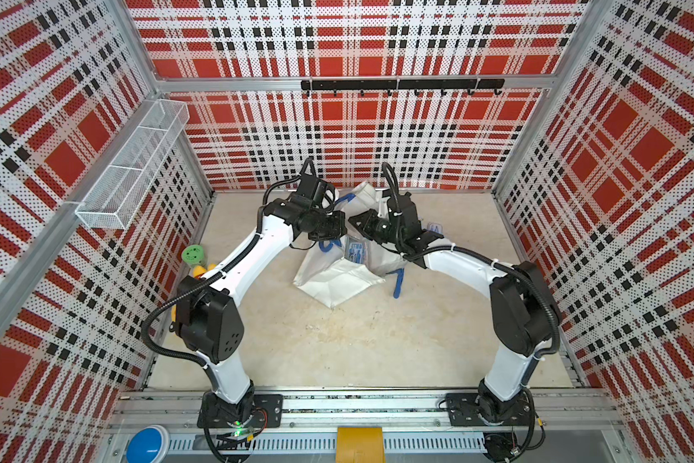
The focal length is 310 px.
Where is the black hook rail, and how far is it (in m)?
(361, 85), 0.895 m
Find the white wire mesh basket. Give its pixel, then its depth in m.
(111, 202), 0.695 m
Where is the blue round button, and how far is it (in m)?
(153, 437), 0.702 m
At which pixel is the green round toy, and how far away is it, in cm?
(193, 254), 99.5 cm
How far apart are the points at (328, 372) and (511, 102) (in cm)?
98.8
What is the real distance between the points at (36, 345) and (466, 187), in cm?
133.9
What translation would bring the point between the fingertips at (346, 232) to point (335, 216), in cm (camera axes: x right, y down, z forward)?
-2.9, -4.2, -9.3
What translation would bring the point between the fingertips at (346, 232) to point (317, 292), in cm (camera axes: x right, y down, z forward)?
-8.5, 17.9, 5.6
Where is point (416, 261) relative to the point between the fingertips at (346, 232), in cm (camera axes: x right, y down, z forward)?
15.3, 6.0, -15.5
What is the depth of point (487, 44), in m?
0.846
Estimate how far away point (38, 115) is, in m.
0.575
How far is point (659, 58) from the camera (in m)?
0.640
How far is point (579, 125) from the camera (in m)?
0.856
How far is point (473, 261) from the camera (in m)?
0.567
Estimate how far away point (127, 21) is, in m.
0.777
